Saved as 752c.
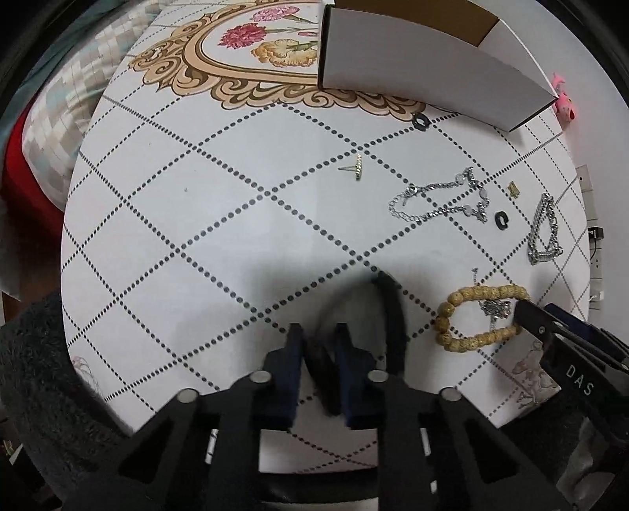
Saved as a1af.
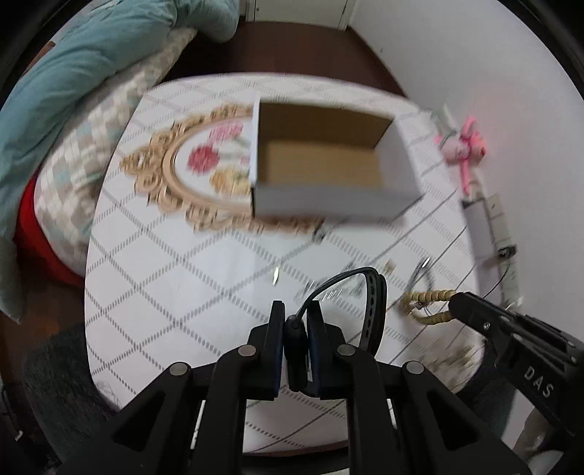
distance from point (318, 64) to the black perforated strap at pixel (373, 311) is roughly 58 in
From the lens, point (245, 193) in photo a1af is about 10 in away.
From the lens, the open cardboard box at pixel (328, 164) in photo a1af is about 11 in away.
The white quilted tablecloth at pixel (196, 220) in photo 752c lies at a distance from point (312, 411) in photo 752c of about 5 in.
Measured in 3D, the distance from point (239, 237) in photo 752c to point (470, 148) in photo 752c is 7 in.
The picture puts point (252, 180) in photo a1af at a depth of 7 in.
